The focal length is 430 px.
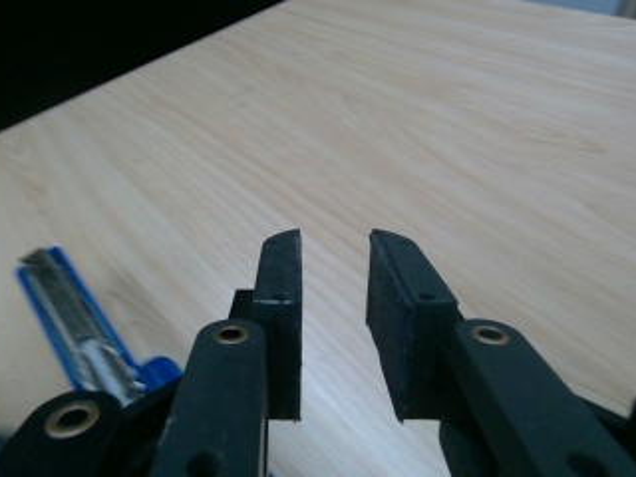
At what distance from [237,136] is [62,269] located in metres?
0.176

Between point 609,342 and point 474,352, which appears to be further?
point 609,342

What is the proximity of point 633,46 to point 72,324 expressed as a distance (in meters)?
0.441

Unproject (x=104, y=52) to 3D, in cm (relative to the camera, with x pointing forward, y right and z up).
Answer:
(47.9, -24.4, 21.2)

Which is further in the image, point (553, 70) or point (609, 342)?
point (553, 70)

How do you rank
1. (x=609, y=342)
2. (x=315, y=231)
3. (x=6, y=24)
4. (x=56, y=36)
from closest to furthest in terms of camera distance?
(x=609, y=342) < (x=315, y=231) < (x=6, y=24) < (x=56, y=36)

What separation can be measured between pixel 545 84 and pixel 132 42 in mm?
433

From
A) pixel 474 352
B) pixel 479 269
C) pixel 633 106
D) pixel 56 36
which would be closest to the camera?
pixel 474 352

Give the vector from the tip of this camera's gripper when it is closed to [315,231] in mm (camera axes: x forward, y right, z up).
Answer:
(148, -6, 11)

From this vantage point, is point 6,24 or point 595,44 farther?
point 6,24

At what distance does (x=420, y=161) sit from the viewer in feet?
0.958

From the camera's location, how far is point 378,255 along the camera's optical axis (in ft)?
0.315

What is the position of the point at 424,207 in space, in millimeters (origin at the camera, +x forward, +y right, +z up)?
(263, 64, 19)

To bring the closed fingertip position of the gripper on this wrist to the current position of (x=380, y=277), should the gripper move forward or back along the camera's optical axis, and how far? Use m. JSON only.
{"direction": "back", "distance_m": 0.020}

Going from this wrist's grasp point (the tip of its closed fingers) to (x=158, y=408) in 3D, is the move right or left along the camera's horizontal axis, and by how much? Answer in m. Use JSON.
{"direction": "left", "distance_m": 0.028}

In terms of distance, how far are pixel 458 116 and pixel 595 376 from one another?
20.2 centimetres

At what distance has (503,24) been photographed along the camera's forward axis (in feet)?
1.344

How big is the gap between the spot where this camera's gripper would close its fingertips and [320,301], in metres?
0.117

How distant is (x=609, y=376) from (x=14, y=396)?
27.4 centimetres

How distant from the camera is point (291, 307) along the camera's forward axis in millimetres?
76

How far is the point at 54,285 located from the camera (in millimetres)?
207

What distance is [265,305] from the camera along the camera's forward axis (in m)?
0.076

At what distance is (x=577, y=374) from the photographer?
0.604 ft

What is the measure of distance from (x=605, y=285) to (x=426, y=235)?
0.088 metres

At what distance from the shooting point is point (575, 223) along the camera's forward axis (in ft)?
0.785

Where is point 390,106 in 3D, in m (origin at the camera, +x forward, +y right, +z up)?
(0.343, 0.057, 0.104)

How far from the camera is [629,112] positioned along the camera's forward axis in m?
0.298
